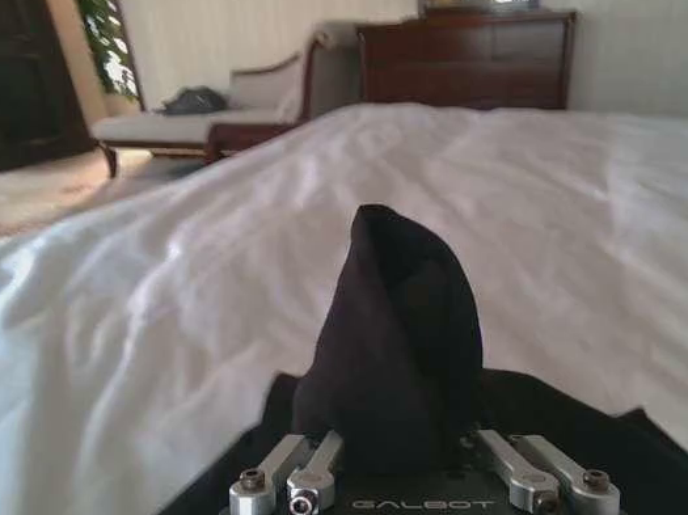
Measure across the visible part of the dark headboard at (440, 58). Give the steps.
True size ≈ 111.8 cm
Endpoints: (363, 57), (570, 60)
Size in pixels = √((570 - 363)² + (60 - 57)²) = 207 px
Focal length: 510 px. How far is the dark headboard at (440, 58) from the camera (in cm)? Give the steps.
Distance from the camera = focal length × true size / size in pixels = 510 × 111.8 / 207 = 275.4 cm
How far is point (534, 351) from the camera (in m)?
0.390
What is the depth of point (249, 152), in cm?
106.0
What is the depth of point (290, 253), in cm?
54.8
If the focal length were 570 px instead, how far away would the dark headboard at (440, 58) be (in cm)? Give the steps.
Distance from the camera = focal length × true size / size in pixels = 570 × 111.8 / 207 = 307.9 cm
